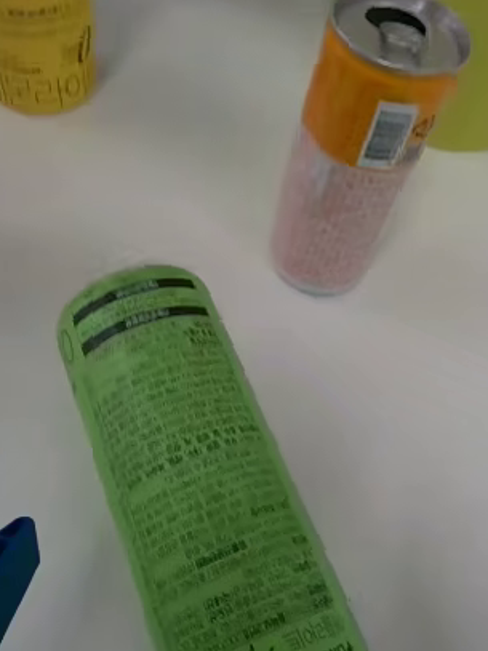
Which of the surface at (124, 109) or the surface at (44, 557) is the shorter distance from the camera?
The surface at (44, 557)
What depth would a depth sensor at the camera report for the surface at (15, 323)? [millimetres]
286 millimeters
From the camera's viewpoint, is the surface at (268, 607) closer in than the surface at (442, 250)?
Yes
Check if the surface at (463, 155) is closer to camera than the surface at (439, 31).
No
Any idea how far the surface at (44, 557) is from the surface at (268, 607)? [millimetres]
101 millimeters
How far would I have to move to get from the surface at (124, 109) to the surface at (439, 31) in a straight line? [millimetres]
203 millimeters
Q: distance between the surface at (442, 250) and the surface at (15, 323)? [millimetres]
226 millimeters
